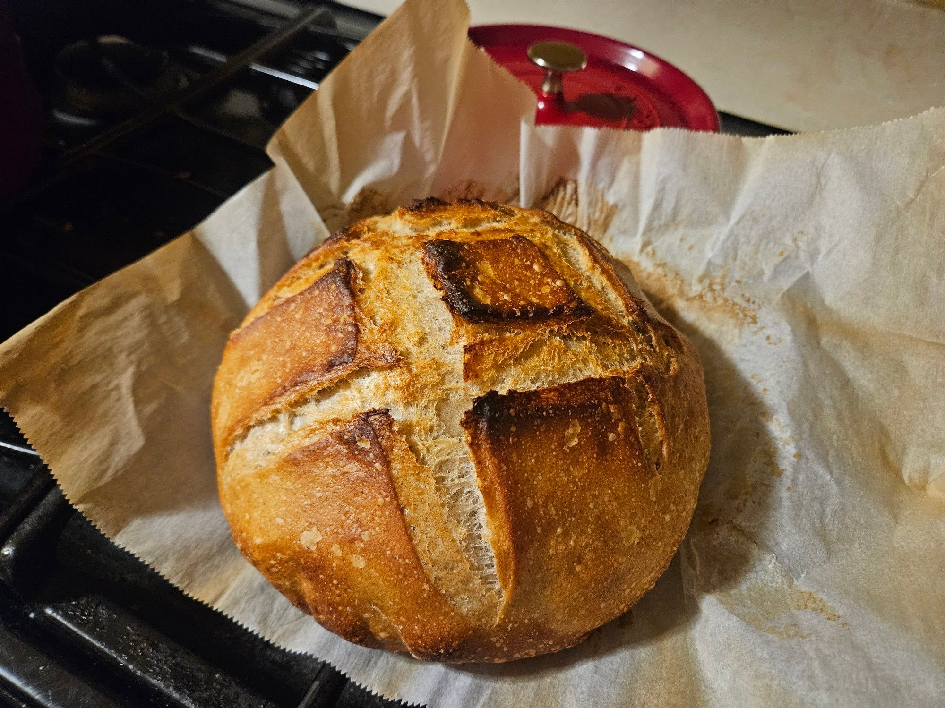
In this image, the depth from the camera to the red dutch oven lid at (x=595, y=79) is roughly 57 cm.
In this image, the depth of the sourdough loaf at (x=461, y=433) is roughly 35 cm.
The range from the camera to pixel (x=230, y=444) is 39 cm.
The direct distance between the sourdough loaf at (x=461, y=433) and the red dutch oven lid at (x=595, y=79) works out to 32 cm.
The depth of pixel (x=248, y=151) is 57 cm.
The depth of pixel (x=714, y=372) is 45 cm.
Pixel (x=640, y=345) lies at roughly 39 cm from the camera.
